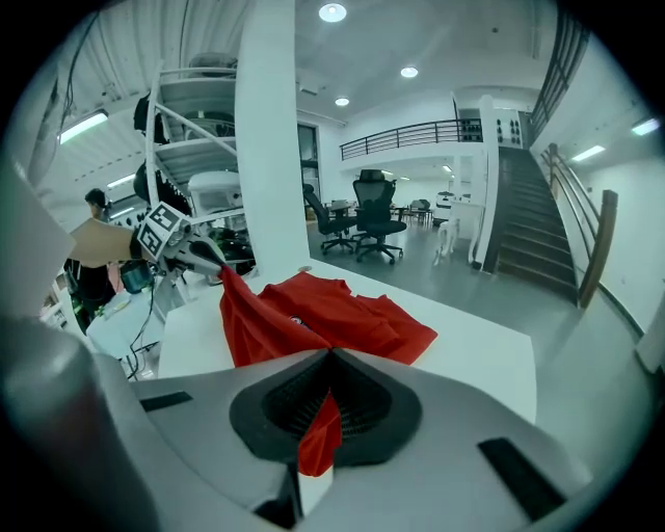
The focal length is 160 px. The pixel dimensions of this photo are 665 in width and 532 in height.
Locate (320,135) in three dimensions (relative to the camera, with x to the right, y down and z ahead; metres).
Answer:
(-0.497, -5.694, 5.350)

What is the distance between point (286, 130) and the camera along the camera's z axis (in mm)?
579

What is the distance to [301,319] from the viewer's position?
34.1 cm

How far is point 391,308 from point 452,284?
1.444 metres

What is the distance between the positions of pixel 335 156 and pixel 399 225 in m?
6.268

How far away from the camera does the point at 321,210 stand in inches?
89.20

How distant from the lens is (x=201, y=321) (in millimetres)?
339

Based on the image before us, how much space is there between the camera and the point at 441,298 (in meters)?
1.155

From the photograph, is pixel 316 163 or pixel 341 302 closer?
pixel 341 302

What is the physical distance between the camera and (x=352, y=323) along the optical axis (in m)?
0.280

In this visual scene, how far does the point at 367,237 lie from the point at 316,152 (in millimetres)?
5568

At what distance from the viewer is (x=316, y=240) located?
3137mm

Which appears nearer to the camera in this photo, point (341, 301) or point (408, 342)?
point (408, 342)

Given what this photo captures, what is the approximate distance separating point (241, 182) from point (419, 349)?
0.955m

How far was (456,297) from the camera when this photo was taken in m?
1.136

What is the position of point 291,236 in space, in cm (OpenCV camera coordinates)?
(-21.2, -18.0, 78.5)

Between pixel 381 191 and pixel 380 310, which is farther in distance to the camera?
pixel 381 191
